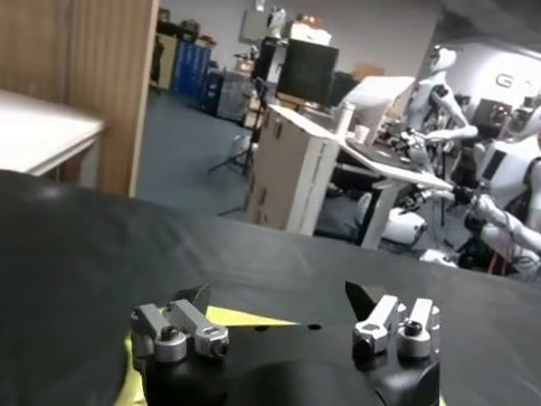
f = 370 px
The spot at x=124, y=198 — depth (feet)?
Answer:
2.0 feet
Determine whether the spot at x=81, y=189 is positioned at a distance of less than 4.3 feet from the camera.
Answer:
Yes
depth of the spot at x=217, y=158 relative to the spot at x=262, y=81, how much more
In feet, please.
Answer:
3.0 feet
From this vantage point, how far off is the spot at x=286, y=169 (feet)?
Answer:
4.7 feet
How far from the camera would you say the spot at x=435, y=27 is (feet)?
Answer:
20.2 feet
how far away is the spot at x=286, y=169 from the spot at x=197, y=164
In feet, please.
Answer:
7.8 feet
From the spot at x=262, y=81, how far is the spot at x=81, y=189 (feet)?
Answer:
9.1 feet
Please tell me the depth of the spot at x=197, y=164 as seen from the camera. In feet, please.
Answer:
12.0 feet
